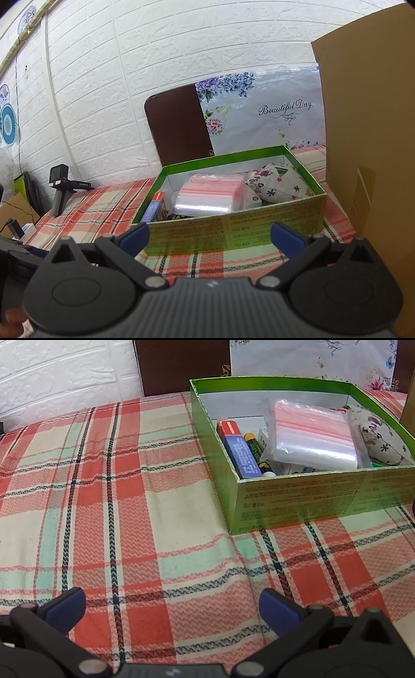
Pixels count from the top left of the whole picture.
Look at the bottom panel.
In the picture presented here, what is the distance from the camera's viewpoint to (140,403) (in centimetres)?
44.2

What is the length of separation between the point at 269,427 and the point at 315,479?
90mm

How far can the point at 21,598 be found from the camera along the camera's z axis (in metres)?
0.198

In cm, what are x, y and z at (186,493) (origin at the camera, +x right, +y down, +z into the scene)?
(-2.3, -1.7, 28.4)

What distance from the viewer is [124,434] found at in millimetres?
370

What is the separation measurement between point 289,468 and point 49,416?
46.7cm

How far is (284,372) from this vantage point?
486mm

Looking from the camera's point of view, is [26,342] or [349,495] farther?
[26,342]

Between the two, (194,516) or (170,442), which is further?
(170,442)

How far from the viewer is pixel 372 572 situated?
0.219 meters

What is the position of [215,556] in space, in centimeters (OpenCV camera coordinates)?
(0.7, 4.1, 23.0)

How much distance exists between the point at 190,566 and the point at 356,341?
0.598 meters

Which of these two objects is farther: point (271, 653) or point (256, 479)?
point (256, 479)

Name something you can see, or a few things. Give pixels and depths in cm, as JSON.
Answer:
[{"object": "plaid cloth", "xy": [93, 519], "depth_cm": 26.3}]

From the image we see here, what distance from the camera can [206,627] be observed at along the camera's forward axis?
0.628 feet

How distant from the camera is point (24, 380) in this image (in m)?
0.382

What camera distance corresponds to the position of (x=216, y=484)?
281 millimetres

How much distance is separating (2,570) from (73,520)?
0.099 m
